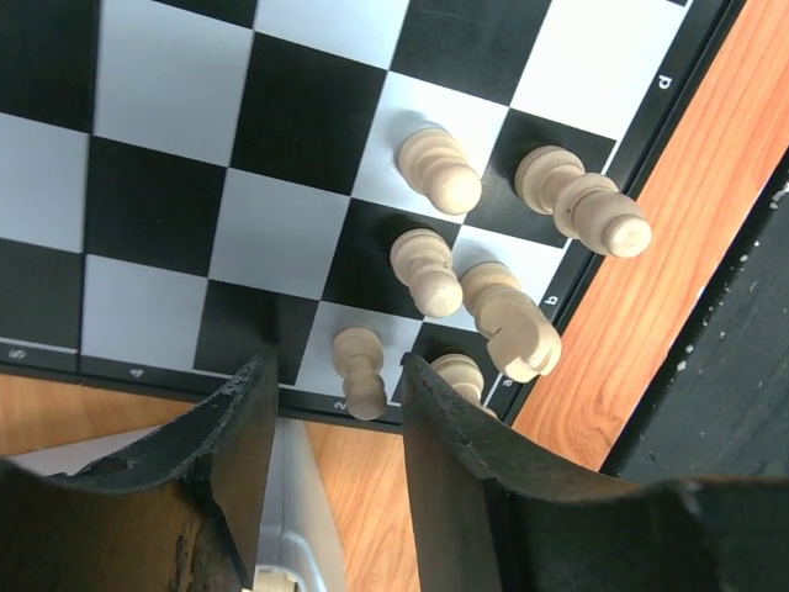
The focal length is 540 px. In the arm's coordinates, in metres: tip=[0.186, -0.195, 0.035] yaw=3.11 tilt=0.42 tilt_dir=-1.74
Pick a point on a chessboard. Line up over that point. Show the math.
Chessboard: pixel (114, 197)
Where the gripper would land: (338, 363)
Gap right in the picture ≈ -0.056 m
Gap up in the picture ≈ 0.045 m
Picture right, in the arm's axes = (cos(yaw), sin(yaw)) = (cos(3.11), sin(3.11)) = (-1.000, 0.032)
Picture up, in the arm's axes = (-sin(yaw), cos(yaw)) = (-0.032, -1.000)
Move = gap right × picture right + gap up × picture up = -0.056 × (-1.000, 0.032) + 0.045 × (-0.032, -1.000) = (0.055, -0.047) m
Target = tip + move = (0.186, -0.195) + (0.055, -0.047) = (0.241, -0.242) m
Length of the move = √(0.055² + (-0.047)²) = 0.072 m
Lined up before moving (within 0.02 m)? 0.072 ≥ 0.02, so no
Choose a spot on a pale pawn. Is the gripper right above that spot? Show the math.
Pale pawn: pixel (419, 253)
Where the gripper would land: (338, 363)
Gap right in the picture ≈ 0.021 m
Gap up in the picture ≈ 0.033 m
Picture right, in the arm's axes = (cos(yaw), sin(yaw)) = (cos(3.11), sin(3.11)) = (-1.000, 0.032)
Picture up, in the arm's axes = (-sin(yaw), cos(yaw)) = (-0.032, -1.000)
Move = gap right × picture right + gap up × picture up = 0.021 × (-1.000, 0.032) + 0.033 × (-0.032, -1.000) = (-0.022, -0.032) m
Target = tip + move = (0.186, -0.195) + (-0.022, -0.032) = (0.164, -0.227) m
Length of the move = √((-0.022)² + (-0.032)²) = 0.039 m
Lined up (within 0.02 m)? 0.039 ≥ 0.02, so no
